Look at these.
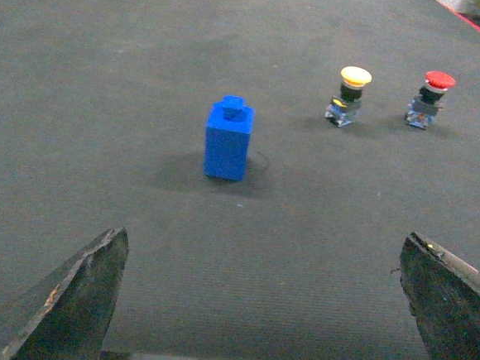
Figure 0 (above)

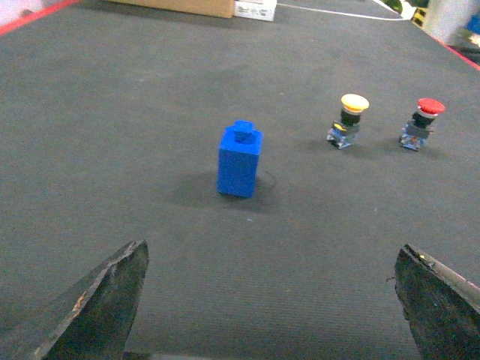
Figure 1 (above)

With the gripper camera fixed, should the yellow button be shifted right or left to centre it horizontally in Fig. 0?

left

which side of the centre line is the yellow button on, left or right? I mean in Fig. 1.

right

